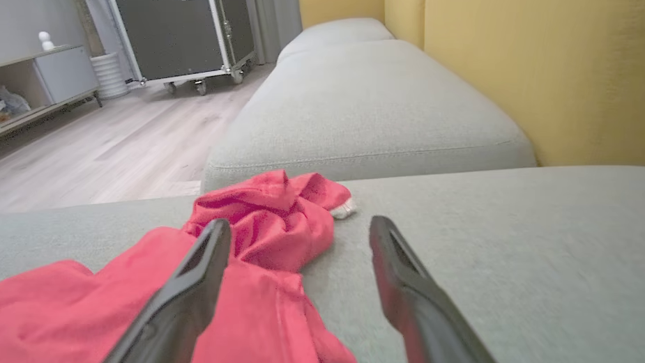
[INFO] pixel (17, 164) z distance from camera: 1.73 m
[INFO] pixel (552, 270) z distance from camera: 0.24 m
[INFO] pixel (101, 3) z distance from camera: 3.15 m
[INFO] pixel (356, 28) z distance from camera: 1.94 m
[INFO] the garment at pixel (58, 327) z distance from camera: 0.18 m
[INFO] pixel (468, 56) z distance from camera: 0.91 m
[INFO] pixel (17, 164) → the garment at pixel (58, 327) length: 2.18 m
